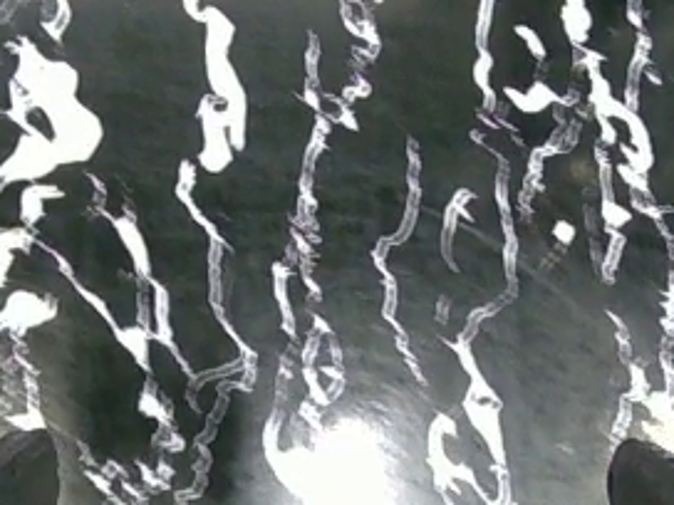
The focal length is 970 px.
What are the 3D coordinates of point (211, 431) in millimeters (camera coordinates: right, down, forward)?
(-39, 57, 301)

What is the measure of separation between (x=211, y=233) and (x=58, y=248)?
47 millimetres

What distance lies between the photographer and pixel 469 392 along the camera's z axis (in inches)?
12.62

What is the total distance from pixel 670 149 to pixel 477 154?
0.243 ft

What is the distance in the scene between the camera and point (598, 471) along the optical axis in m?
0.326

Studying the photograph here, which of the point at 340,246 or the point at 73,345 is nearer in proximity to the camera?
the point at 73,345

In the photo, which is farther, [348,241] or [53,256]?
[348,241]

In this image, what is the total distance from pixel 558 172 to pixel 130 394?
16.4 centimetres

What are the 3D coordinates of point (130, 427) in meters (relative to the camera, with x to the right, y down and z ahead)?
(-0.064, 0.054, 0.296)

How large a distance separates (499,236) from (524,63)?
0.205 feet

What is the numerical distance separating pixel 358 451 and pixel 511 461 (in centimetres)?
5.3

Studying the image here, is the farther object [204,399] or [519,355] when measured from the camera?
[519,355]

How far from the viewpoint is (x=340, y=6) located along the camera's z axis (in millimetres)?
332

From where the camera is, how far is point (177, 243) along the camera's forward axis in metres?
0.308

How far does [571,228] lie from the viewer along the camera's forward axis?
1.107ft

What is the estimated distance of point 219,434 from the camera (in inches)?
11.85

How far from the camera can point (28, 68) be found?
30.6 cm

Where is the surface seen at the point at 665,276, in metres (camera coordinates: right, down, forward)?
(0.117, 0.009, 0.342)

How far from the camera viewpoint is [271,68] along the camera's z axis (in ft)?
1.060

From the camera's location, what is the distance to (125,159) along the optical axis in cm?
30.8

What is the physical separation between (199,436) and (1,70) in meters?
0.129
